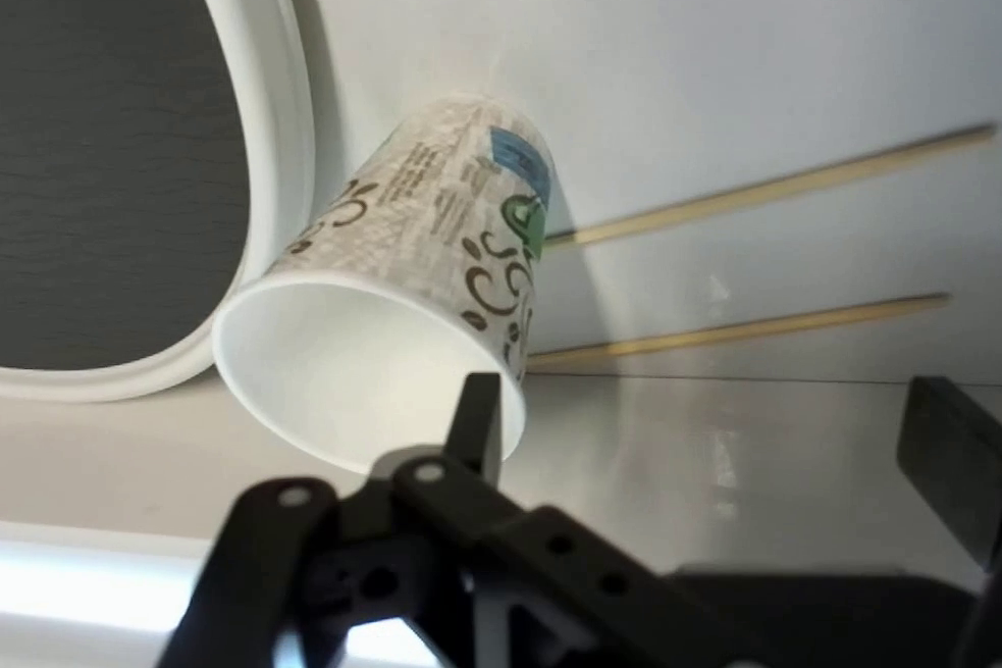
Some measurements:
Input: Width across the swirl-printed paper coffee cup, please.
Output: about 76 mm
Input: real length of the swirl-printed paper coffee cup?
Output: about 118 mm
Input: How far away does the swirl-printed paper coffee cup sit from the point where this was shot?
Output: about 236 mm
